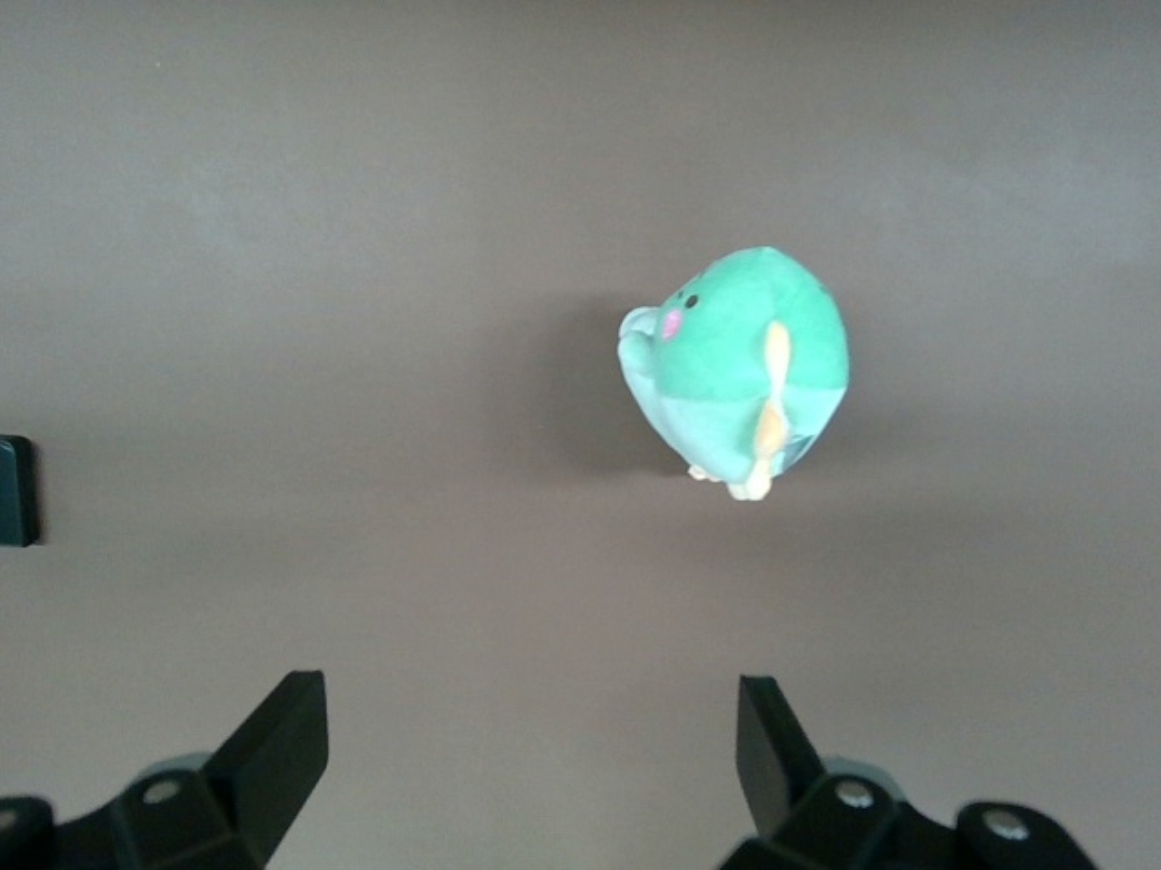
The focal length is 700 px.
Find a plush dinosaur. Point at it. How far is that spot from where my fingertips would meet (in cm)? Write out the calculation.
Where the fingertips would meet: at (538, 693), depth ≈ 16.4 cm
Plush dinosaur: at (735, 370), depth ≈ 34.7 cm
Ahead = object depth - fingertip depth = 34.7 - 16.4 = 18.3 cm
Right of the fingertips ≈ 8.5 cm
Down from the fingertips ≈ -9.3 cm
Straight-line distance = √(ahead² + right² + down²) = √(18.3² + 8.5² + (-9.3)²) = 22.2 cm
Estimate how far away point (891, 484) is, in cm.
54.2
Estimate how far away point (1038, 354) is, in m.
0.524
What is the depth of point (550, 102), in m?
0.482
